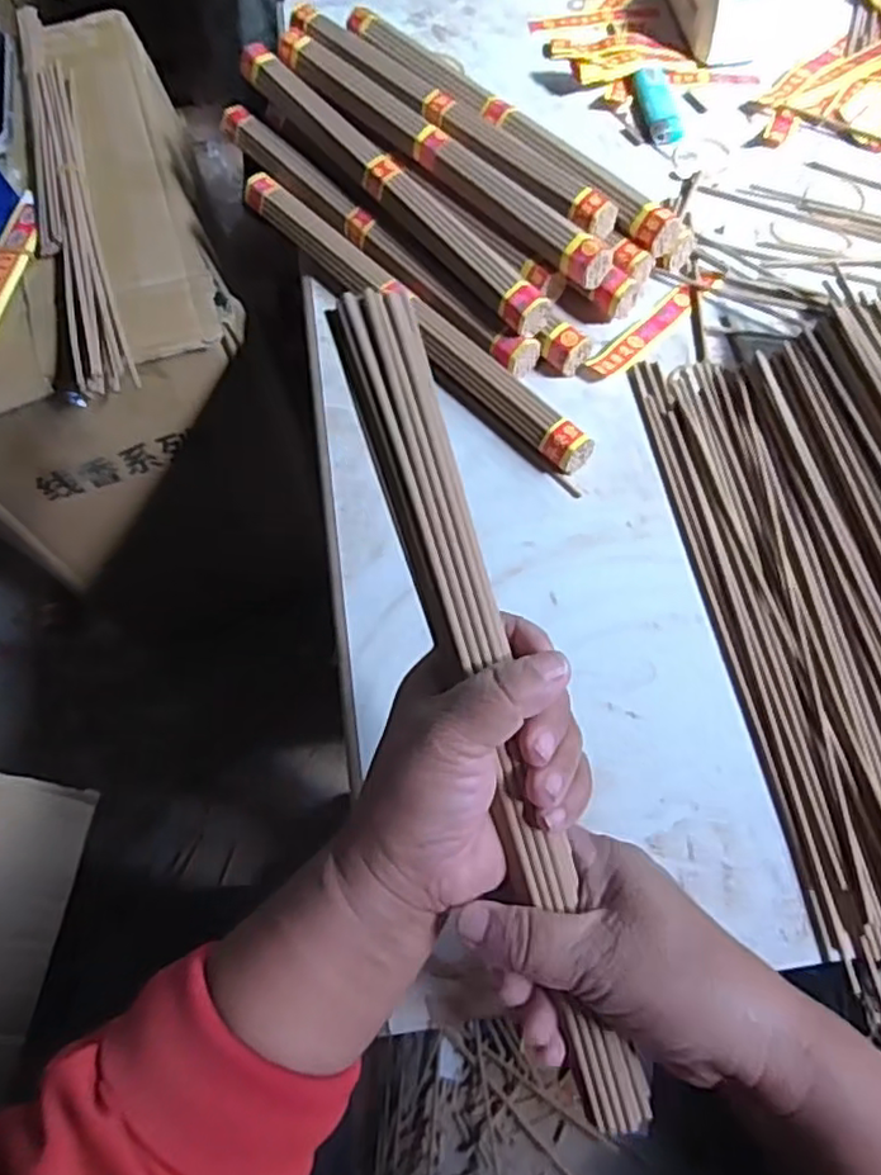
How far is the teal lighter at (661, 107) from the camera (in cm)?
57.8
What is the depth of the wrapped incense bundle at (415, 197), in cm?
50.6
